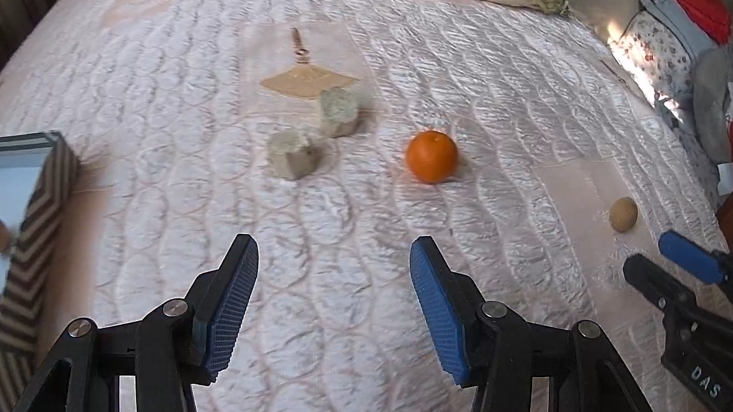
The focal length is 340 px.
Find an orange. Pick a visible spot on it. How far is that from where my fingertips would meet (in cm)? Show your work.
Where the fingertips would meet: pixel (331, 251), depth ≈ 13.1 cm
Orange: pixel (430, 157), depth ≈ 19.3 cm
Ahead = object depth - fingertip depth = 19.3 - 13.1 = 6.2 cm
Right of the fingertips ≈ 5.8 cm
Down from the fingertips ≈ -3.8 cm
Total distance = √(ahead² + right² + down²) = √(6.2² + 5.8² + (-3.8)²) = 9.3 cm
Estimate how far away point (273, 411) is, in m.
0.12
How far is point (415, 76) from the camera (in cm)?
27.0
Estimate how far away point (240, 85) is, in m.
0.26
